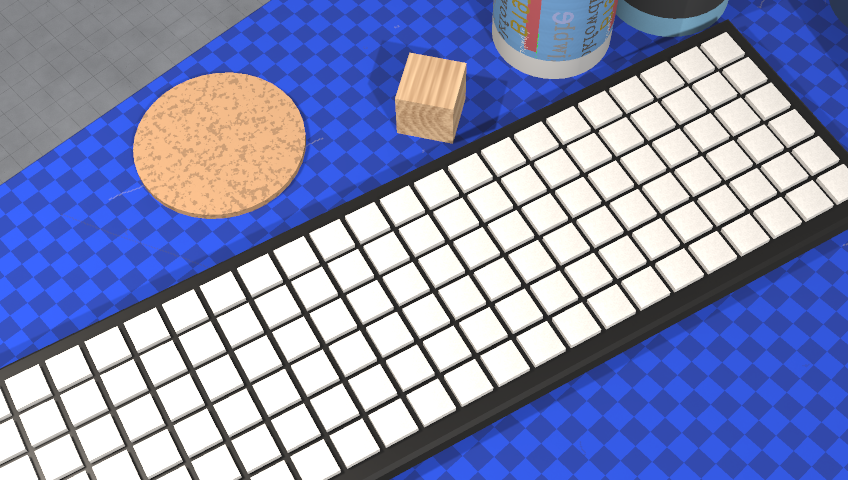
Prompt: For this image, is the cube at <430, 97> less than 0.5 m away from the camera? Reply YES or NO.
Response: NO

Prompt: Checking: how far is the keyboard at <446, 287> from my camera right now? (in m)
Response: 0.554 m

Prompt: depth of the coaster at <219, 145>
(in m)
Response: 0.611 m

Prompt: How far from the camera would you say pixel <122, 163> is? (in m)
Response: 0.611 m

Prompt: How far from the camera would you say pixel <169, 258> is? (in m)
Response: 0.583 m

